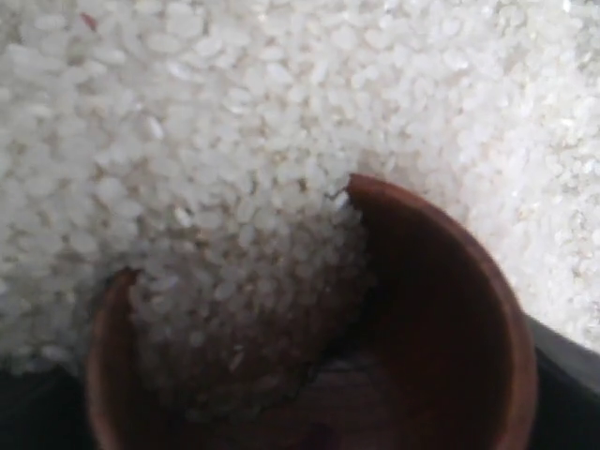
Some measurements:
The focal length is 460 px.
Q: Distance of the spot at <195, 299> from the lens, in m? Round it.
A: I'd say 0.09 m.
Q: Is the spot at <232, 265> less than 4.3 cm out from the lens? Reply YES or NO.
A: NO
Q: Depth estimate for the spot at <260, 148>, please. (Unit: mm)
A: 91 mm.
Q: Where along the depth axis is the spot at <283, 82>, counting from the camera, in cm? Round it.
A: Depth: 9 cm.
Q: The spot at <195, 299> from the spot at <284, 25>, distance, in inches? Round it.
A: They're about 2 in apart.
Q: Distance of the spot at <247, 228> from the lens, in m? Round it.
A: 0.09 m or so.
